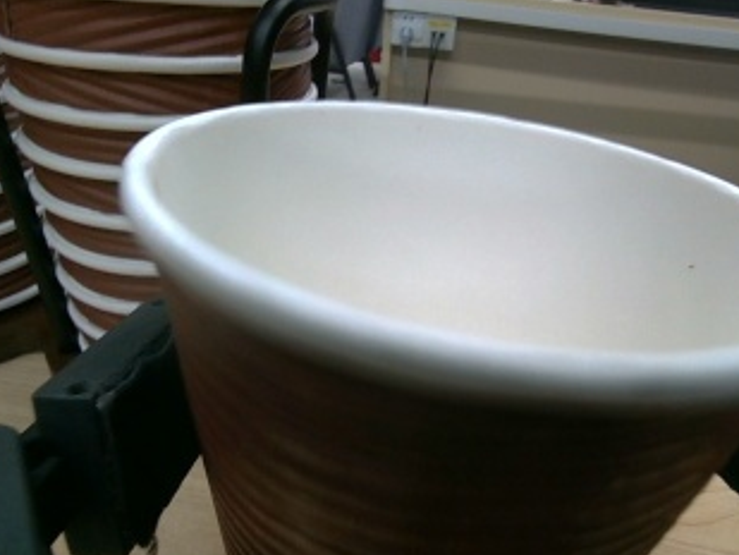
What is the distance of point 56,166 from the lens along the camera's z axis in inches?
5.42

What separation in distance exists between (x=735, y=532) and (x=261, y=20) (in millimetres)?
191

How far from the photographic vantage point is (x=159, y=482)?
7.4 centimetres

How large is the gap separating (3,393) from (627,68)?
1.56m

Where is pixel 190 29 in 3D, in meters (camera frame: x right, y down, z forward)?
(-0.041, -0.057, 0.121)

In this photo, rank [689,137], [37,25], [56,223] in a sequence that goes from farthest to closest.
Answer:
1. [689,137]
2. [56,223]
3. [37,25]

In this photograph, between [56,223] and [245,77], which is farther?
[56,223]

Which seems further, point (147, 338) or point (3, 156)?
point (3, 156)

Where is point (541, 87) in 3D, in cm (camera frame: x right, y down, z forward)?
(48.5, -53.4, 143.1)

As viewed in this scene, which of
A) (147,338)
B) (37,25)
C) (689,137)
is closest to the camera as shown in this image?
(147,338)

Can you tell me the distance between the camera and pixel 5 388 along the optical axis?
0.604ft

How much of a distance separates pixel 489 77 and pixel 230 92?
146.3 cm

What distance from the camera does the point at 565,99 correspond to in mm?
1433

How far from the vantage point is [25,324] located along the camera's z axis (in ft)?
0.65

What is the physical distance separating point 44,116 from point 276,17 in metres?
0.06

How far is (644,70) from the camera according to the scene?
135.7 cm

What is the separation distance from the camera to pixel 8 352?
19.5cm

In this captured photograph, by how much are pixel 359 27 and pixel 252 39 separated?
3359 millimetres

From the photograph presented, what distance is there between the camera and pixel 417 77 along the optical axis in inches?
58.48

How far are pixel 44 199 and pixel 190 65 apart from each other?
62 millimetres

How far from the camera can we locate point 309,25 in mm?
147

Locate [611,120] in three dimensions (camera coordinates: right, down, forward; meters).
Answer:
(0.688, -0.445, 1.436)

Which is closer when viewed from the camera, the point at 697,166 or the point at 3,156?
the point at 3,156
